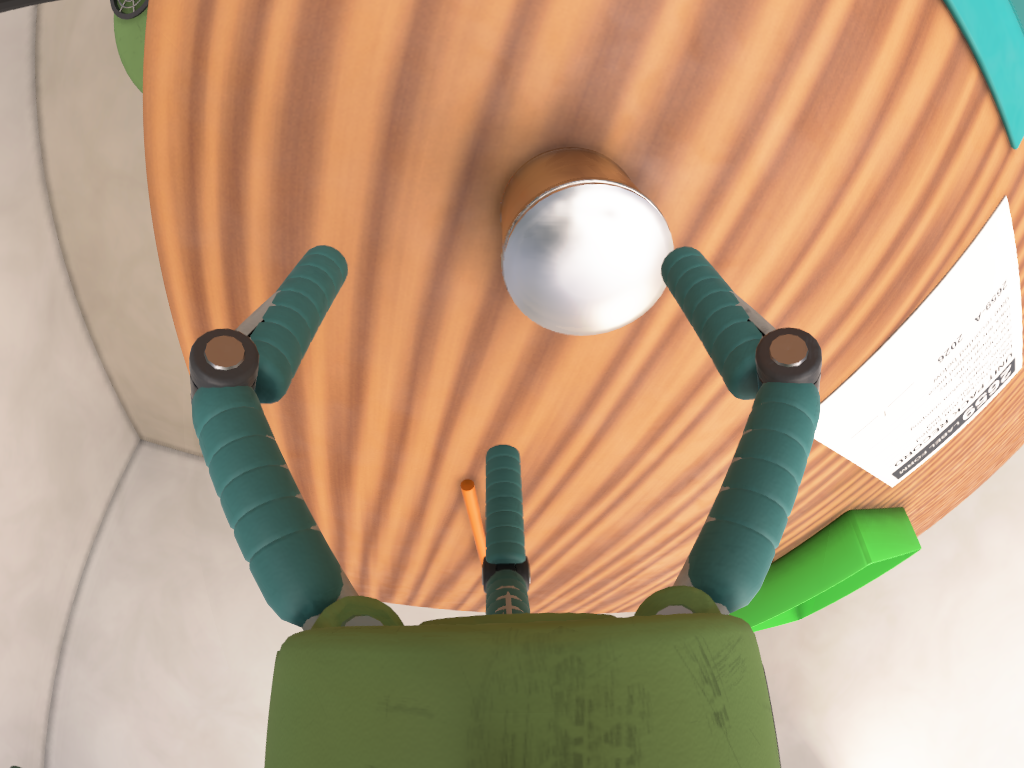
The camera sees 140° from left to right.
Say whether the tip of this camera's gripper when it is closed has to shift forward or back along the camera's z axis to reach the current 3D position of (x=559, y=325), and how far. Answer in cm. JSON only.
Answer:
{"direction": "forward", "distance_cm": 3.9}

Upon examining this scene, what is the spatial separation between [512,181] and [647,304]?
8.1 cm

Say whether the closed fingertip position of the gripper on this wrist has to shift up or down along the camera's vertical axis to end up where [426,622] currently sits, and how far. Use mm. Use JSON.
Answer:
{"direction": "down", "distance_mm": 50}

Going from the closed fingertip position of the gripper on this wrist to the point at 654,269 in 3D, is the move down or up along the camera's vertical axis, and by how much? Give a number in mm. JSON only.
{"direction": "up", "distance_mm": 30}

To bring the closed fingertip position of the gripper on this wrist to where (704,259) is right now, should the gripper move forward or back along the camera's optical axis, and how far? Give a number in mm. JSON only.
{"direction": "back", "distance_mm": 29}

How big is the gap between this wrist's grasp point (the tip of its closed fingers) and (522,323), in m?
0.110

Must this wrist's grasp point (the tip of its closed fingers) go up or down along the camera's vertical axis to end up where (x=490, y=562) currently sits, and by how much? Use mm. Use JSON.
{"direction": "down", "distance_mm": 75}

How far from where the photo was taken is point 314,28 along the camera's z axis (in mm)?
118

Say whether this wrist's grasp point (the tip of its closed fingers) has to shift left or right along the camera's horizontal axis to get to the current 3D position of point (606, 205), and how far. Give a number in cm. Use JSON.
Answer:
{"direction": "right", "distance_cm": 3.4}

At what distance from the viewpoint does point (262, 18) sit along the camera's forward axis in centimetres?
10.9

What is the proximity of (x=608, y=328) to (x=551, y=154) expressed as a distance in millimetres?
81

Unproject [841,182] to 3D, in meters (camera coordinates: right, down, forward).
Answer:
(0.186, -0.114, 0.166)

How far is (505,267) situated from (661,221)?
0.196 feet

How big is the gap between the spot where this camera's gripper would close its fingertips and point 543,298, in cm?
3.7

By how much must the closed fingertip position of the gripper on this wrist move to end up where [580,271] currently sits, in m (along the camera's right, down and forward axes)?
(0.028, -0.028, 0.020)

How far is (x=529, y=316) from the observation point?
166 millimetres

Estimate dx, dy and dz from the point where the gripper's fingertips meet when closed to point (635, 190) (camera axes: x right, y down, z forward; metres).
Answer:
(0.046, -0.054, 0.003)

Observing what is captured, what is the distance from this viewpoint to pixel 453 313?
0.756 ft

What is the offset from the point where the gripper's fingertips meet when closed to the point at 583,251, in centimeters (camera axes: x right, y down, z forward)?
(2.8, -3.4, 1.4)

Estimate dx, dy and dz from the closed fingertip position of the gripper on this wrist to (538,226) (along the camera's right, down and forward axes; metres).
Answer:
(0.011, -0.040, 0.008)
